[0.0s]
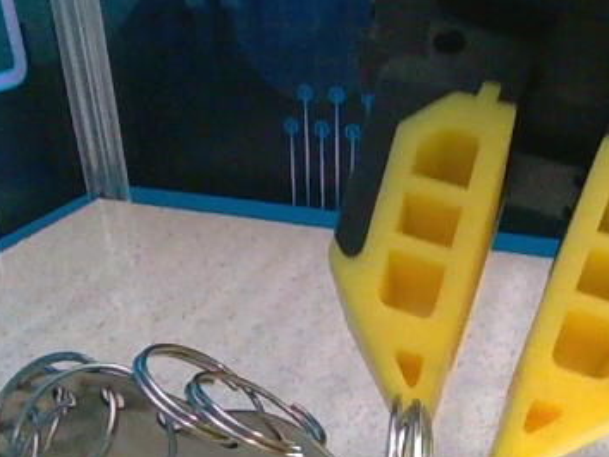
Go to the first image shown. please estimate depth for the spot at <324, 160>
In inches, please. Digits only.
30.5
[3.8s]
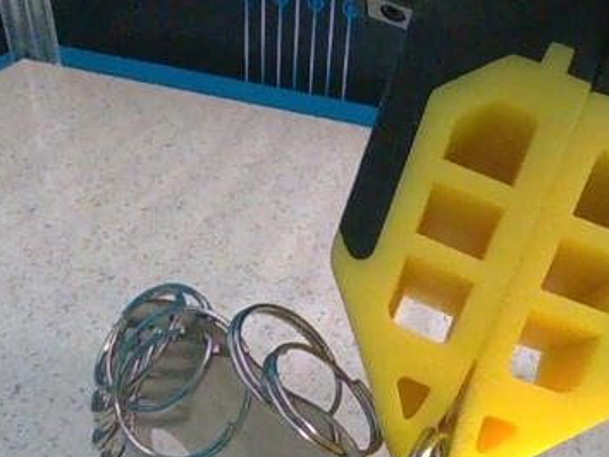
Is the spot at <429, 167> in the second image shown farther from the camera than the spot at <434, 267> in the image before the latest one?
No.
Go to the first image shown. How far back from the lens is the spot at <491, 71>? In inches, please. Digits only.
4.7
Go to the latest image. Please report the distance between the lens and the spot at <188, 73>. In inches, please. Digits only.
30.0
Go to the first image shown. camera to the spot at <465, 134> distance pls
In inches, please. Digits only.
4.6
